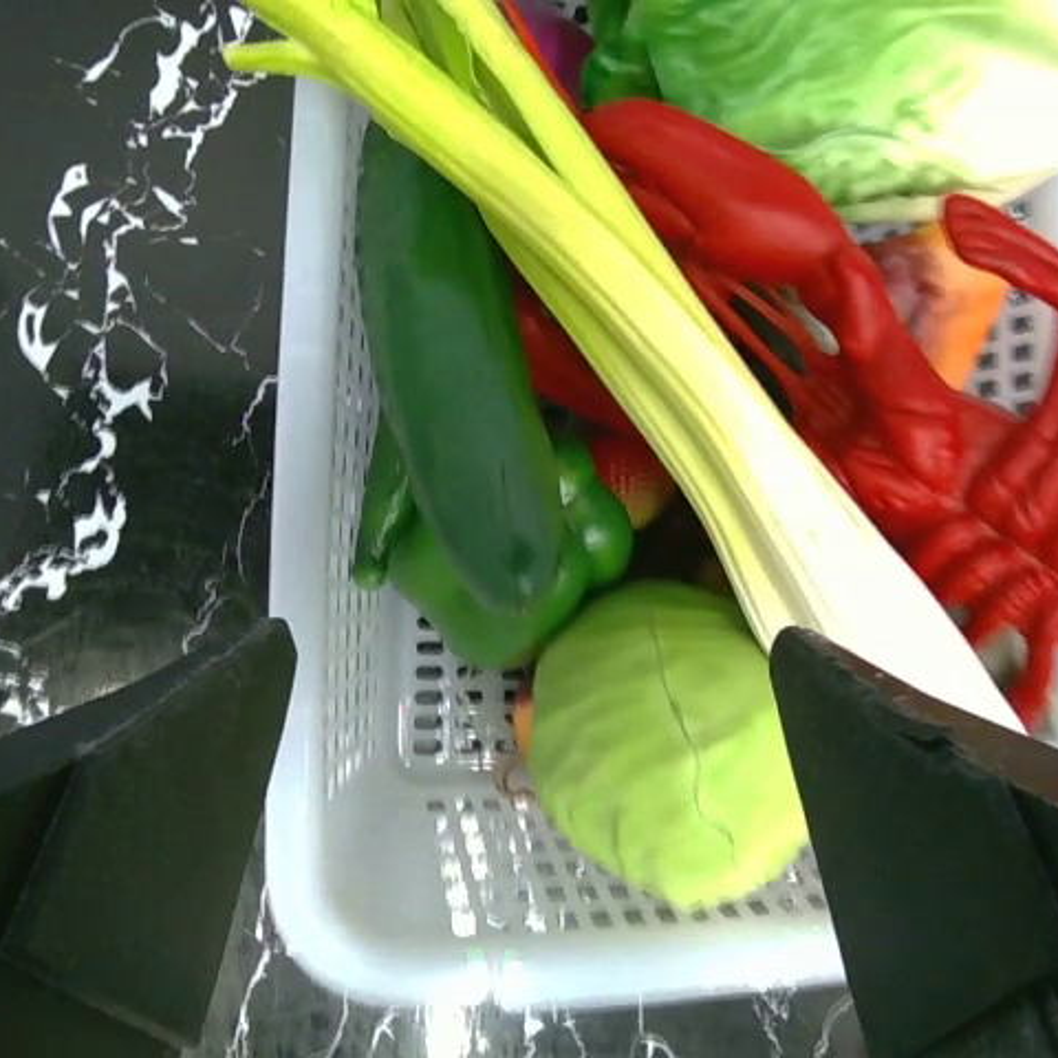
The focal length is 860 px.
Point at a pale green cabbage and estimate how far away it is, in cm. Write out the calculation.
Location: (662, 739)
Endpoints: (619, 590), (692, 908)
Size in pixels = √((692 - 619)² + (908 - 590)²) = 326 px
Actual size ≈ 9.2 cm
Depth = focal length × actual size / size in pixels = 860 × 9.2 / 326 = 24.3 cm
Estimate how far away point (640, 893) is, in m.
0.261
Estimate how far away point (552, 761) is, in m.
0.244
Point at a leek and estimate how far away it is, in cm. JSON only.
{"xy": [695, 397], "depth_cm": 21.5}
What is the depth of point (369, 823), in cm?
26.9
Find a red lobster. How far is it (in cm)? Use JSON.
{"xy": [937, 419], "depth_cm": 23.3}
